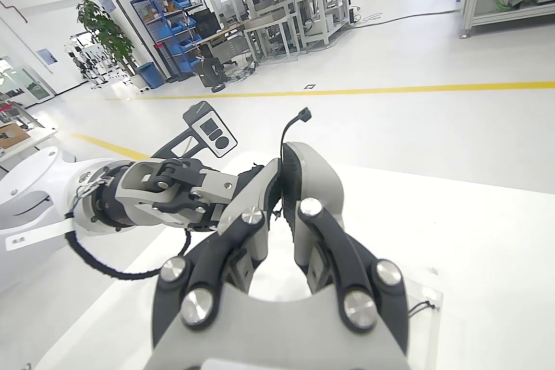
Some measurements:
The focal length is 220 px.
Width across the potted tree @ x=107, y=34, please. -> 0.53 meters
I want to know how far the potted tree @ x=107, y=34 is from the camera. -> 4.33 meters
